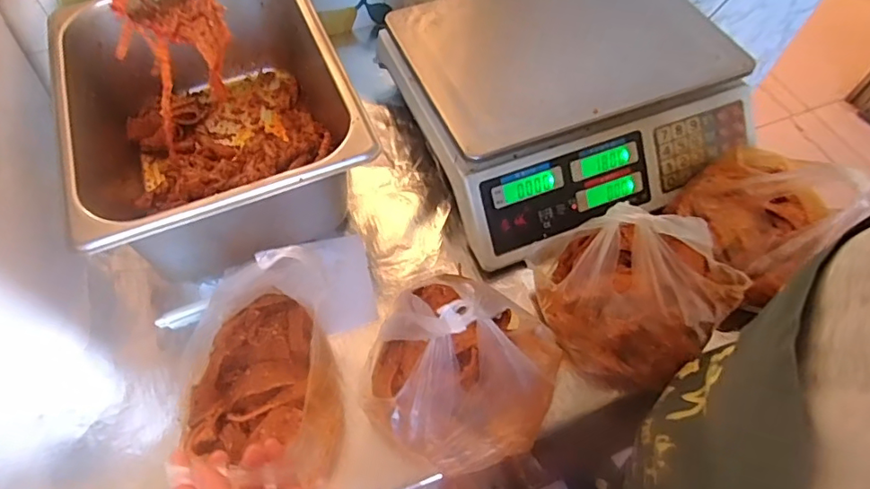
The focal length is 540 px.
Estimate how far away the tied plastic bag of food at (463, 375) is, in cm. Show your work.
Opposite edges: (448, 274), (448, 476)
Real size ≈ 16.0 cm
Size in pixels = 476 - 274 = 202 px
Distance from the camera = focal length × real size / size in pixels = 540 × 16.0 / 202 = 42.8 cm
